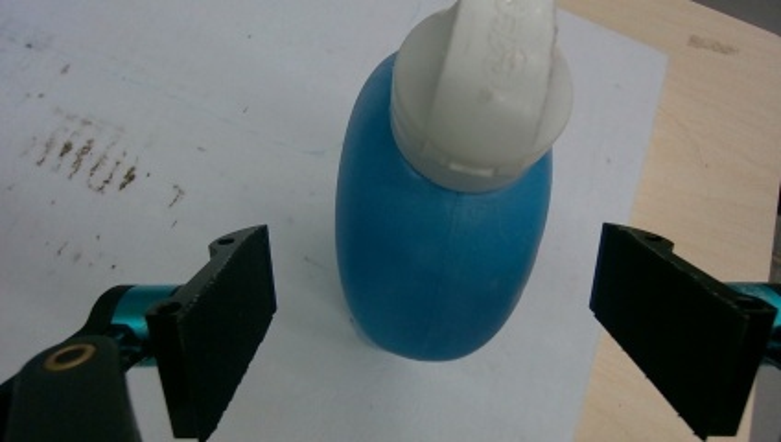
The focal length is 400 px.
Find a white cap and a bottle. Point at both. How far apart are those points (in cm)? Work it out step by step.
White cap: at (481, 100), depth ≈ 6.2 cm
Bottle: at (459, 118), depth ≈ 6.4 cm
Difference across the image ≈ 0.4 cm
Depth difference = 6.4 − 6.2 = 0.2 cm
Straight-line distance = √(difference across the image² + depth difference²) = √(0.4² + 0.2²) = 0.4 cm
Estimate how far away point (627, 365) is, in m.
0.264
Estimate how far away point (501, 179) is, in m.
0.073
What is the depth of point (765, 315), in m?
0.060
